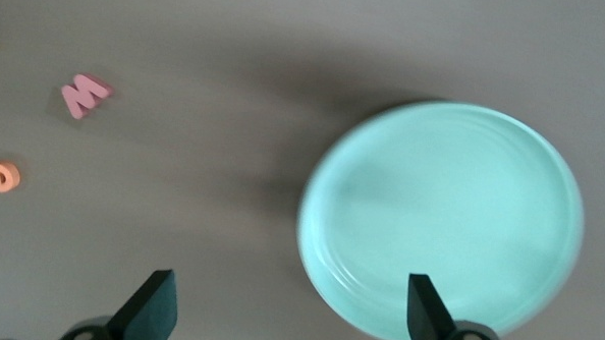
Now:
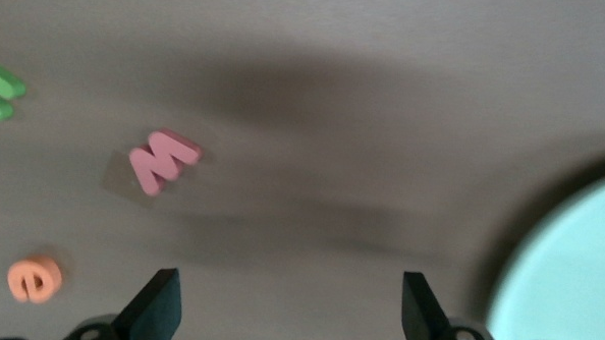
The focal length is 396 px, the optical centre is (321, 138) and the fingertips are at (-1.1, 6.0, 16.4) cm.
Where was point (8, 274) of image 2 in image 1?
out of view
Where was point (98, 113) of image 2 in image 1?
[41, 59]
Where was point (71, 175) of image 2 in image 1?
[24, 102]
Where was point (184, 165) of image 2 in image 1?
[99, 99]
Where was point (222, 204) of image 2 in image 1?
[126, 128]
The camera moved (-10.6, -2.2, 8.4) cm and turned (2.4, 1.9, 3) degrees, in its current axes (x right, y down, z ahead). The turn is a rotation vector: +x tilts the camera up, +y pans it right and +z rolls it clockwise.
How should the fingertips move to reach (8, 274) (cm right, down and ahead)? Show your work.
In image 1: out of view, so can't triangulate
Depth ~ 21.7 cm
Right of the camera ~ -17.4 cm
Down from the camera ~ 7.6 cm
Offset = (right, down, depth) - fingertips = (-17.4, 7.6, 21.7) - (-1.1, 6.0, 16.4) = (-16.3, 1.6, 5.3) cm
Between the fingers? no
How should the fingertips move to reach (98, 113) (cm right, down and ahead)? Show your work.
In image 1: (41, 59)
Lens distortion: small
Corrected for the turn = (41, 59) rotated by (-2.4, -1.9, -3) degrees = (19, 90)
Parallax in x = 19 - 98 = -79 px
Pixels from centre = 19 - 321 = -302 px
Depth = (focal length * move right - pixels from centre * move ahead) / parallax = (396 * (-10.6) - (-302) * 8.4) / (-79) = (-4197.6 - (-2536.8)) / (-79) = -1660.8 / (-79) = 21.0 cm
Right of the camera ~ -12.0 cm
Down from the camera ~ -1.3 cm
Offset = (right, down, depth) - fingertips = (-12.0, -1.3, 21.0) - (-1.1, 6.0, 16.4) = (-10.9, -7.3, 4.6) cm
Between the fingers? no
